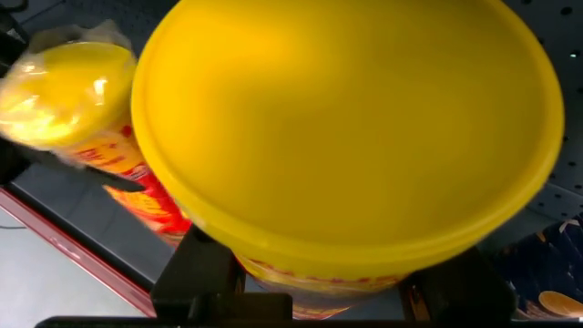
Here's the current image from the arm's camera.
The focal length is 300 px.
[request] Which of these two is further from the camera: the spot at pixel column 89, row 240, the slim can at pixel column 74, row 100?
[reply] the spot at pixel column 89, row 240
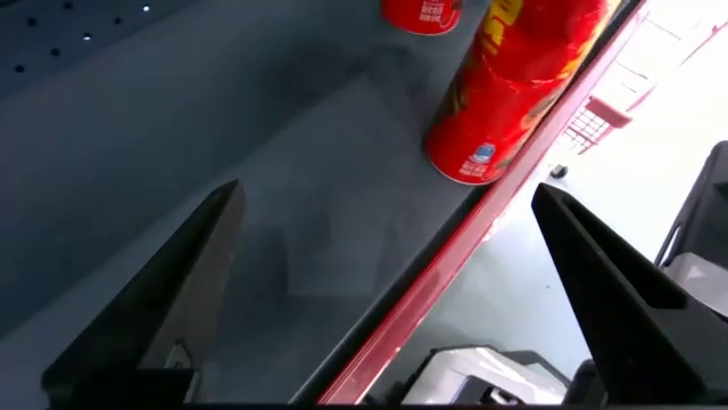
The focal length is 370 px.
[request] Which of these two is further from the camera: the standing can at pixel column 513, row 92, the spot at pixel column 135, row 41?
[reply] the spot at pixel column 135, row 41
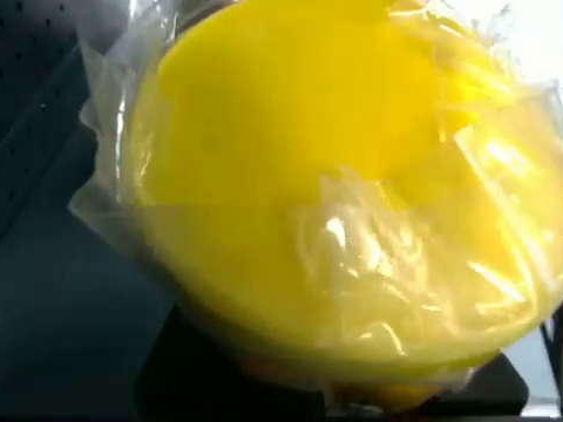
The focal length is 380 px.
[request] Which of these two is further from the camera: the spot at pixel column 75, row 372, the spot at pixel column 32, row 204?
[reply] the spot at pixel column 32, row 204
